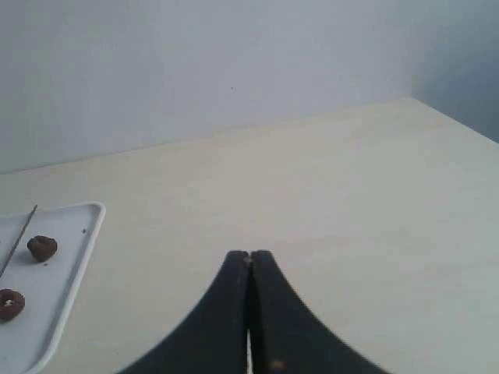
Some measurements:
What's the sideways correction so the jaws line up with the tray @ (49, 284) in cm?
20.2 centimetres to the left
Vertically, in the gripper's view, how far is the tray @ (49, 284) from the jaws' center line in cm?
17.8 centimetres down
